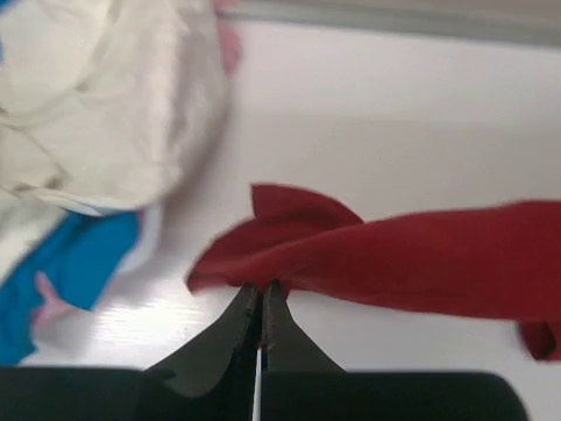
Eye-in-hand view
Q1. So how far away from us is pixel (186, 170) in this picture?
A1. 16.0 inches

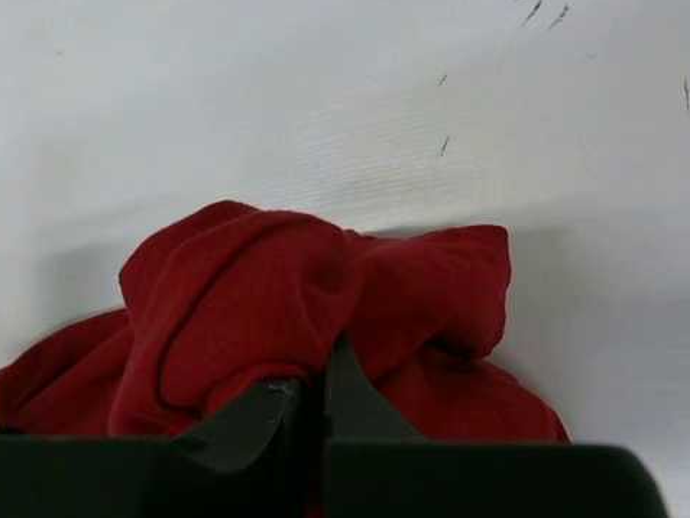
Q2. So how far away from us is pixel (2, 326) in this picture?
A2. 17.7 inches

